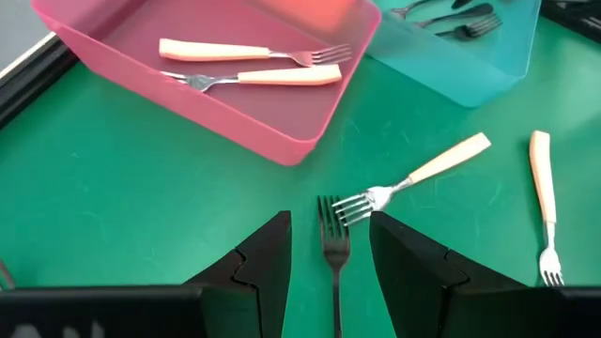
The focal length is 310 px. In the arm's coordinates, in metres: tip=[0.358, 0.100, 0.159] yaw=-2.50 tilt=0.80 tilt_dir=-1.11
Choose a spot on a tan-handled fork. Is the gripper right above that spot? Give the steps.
Tan-handled fork: pixel (423, 174)
Going straight down, the gripper lands at: (281, 275)
Error right in the picture ≈ 0.143 m
Error up in the picture ≈ 0.101 m
Picture right, in the arm's axes = (cos(yaw), sin(yaw)) = (cos(-2.50), sin(-2.50)) = (-0.801, -0.598)
Picture up, in the arm's axes = (-sin(yaw), cos(yaw)) = (0.598, -0.801)
Move = error right · picture right + error up · picture up = 0.143 · (-0.801, -0.598) + 0.101 · (0.598, -0.801) = (-0.054, -0.166) m
New position = tip + move = (0.358, 0.100) + (-0.054, -0.166) = (0.304, -0.066) m
Length of the move = √((-0.054)² + (-0.166)²) = 0.175 m
Lined up (within 0.02 m)? 0.175 ≥ 0.02, so no
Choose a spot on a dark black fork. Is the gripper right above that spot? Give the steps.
Dark black fork: pixel (335, 253)
Going straight down, the gripper lands at: (281, 275)
Error right in the picture ≈ 0.045 m
Error up in the picture ≈ 0.018 m
Picture right, in the arm's axes = (cos(yaw), sin(yaw)) = (cos(-2.50), sin(-2.50)) = (-0.801, -0.598)
Picture up, in the arm's axes = (-sin(yaw), cos(yaw)) = (0.598, -0.801)
Move = error right · picture right + error up · picture up = 0.045 · (-0.801, -0.598) + 0.018 · (0.598, -0.801) = (-0.025, -0.041) m
New position = tip + move = (0.358, 0.100) + (-0.025, -0.041) = (0.333, 0.059) m
Length of the move = √((-0.025)² + (-0.041)²) = 0.048 m
Lined up (within 0.02 m)? 0.048 ≥ 0.02, so no
